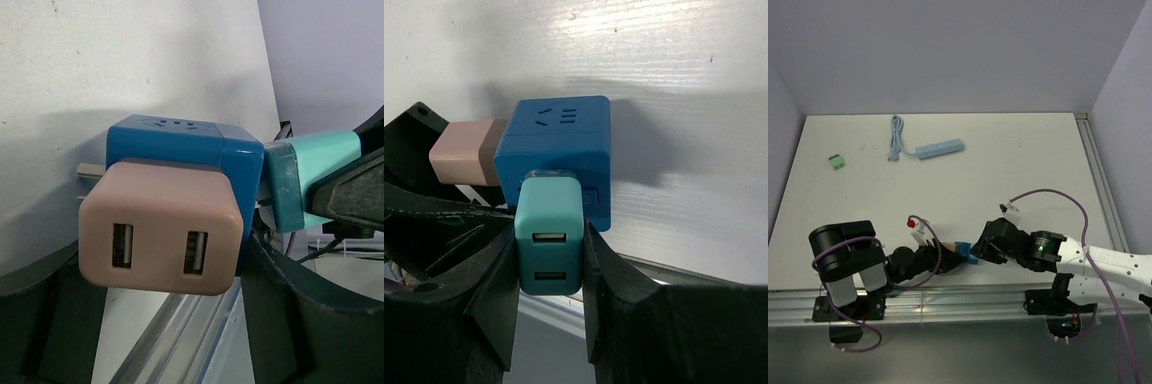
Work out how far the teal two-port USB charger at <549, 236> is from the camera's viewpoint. 121 mm.
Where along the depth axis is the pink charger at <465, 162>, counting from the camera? 180 mm.
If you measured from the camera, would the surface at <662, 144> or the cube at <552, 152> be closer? The cube at <552, 152>.
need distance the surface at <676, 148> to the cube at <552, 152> 87 mm.
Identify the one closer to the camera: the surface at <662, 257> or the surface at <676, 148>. The surface at <676, 148>.
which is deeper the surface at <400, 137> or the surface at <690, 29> The surface at <400, 137>.
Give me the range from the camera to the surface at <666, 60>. 184 mm.
